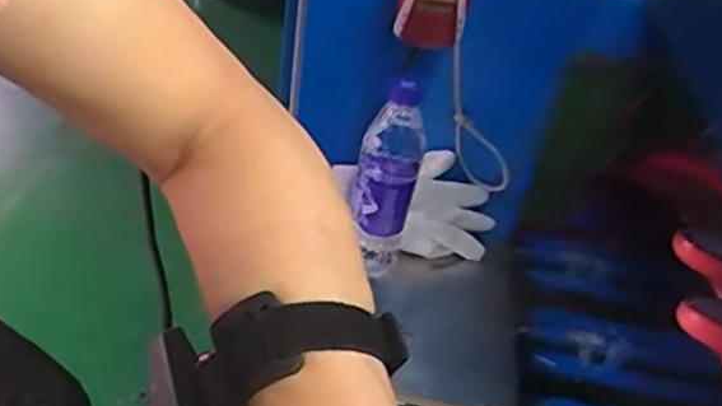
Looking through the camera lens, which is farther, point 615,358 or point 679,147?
point 679,147

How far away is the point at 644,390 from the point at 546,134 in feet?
0.958

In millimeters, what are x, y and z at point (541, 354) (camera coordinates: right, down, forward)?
(185, 163, 844)

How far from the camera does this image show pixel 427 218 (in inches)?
34.79

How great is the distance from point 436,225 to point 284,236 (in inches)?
23.53

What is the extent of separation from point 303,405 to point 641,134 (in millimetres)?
821

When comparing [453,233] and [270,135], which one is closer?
[270,135]

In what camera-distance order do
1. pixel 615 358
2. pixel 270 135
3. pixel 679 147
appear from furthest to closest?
1. pixel 679 147
2. pixel 615 358
3. pixel 270 135

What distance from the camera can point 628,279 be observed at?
0.971 meters

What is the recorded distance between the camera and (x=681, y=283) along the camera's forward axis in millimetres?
976

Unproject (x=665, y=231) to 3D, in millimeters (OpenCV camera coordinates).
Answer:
(361, 37, 1004)

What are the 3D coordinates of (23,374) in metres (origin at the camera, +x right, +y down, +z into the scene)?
(-0.393, 0.200, 0.823)

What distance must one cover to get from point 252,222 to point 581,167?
2.717 feet

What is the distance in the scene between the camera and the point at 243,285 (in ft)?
0.991

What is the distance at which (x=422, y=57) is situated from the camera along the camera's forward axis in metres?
0.856

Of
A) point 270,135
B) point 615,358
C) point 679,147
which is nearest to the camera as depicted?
point 270,135

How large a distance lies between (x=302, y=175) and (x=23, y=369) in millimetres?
653

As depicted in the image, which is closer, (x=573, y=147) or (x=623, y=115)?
(x=573, y=147)

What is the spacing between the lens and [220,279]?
12.21 inches

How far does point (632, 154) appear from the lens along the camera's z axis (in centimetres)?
101.3

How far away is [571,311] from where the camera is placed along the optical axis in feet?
3.029

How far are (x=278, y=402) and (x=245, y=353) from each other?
23 mm

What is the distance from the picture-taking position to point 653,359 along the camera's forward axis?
865mm
